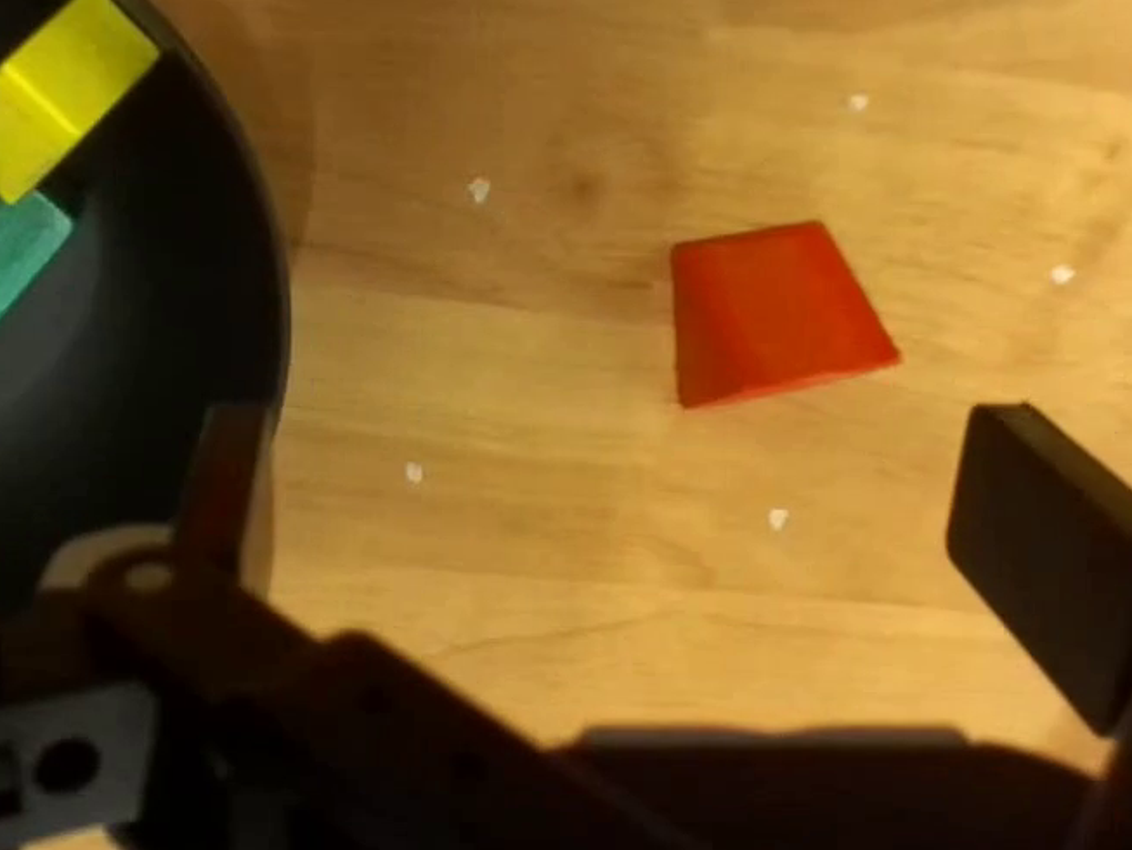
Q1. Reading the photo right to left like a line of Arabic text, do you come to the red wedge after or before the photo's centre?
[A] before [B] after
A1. [A]

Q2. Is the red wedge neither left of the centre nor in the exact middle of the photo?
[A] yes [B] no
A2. [A]

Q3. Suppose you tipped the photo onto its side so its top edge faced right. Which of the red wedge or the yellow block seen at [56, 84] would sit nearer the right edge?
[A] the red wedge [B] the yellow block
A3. [B]

